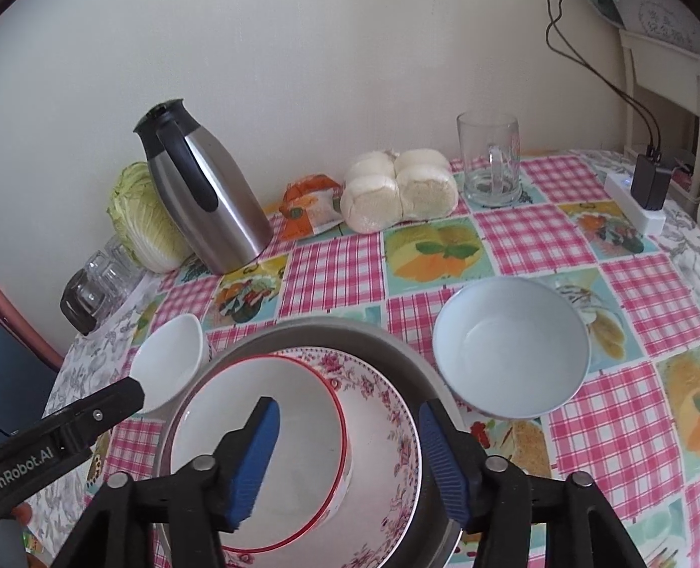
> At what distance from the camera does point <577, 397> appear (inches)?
7.1 inches
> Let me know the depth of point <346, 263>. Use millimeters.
364 millimeters
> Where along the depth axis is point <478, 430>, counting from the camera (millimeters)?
194 millimeters
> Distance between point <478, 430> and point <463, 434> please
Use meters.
0.137 meters
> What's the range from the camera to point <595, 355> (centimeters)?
19.6 centimeters
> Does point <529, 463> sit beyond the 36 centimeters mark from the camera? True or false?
false
